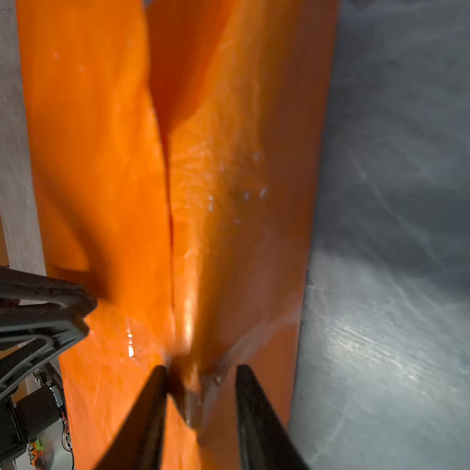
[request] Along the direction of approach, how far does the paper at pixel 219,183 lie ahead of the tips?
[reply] Approximately 0.3 inches.
